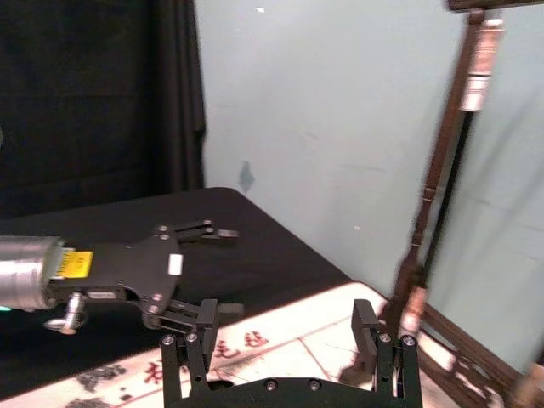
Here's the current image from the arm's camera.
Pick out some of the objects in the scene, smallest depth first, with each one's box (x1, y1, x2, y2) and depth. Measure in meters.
- white calligraphy mat: [0, 283, 457, 408]; 0.382 m
- black curtain: [0, 0, 205, 218]; 0.795 m

